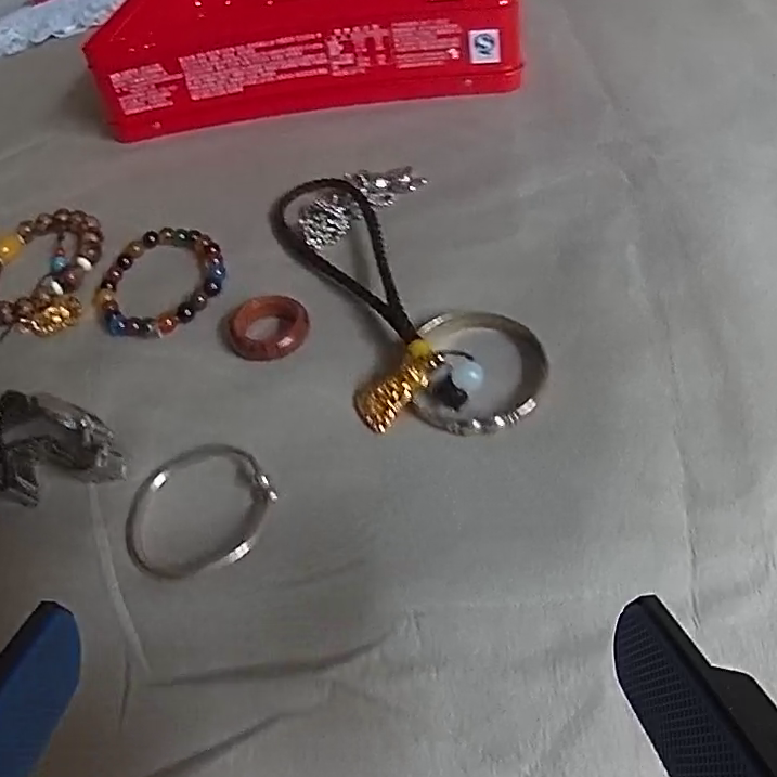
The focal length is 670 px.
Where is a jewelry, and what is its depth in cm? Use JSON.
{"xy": [186, 240], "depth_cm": 28.4}
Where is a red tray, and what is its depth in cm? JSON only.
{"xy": [398, 4], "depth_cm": 29.4}
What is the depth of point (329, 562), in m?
0.187
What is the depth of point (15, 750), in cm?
7.7
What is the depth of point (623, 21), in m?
0.378
